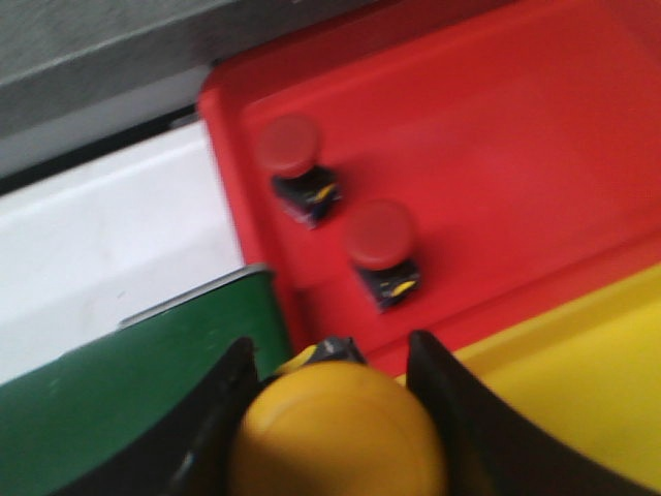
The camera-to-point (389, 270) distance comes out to 279 mm.
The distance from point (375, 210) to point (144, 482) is 208 mm.
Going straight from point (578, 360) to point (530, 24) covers 254 mm.
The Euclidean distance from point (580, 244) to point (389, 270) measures 128 mm.
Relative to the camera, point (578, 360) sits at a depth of 288 mm.
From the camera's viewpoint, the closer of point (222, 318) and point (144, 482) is point (144, 482).
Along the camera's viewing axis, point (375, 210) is 261 mm out.
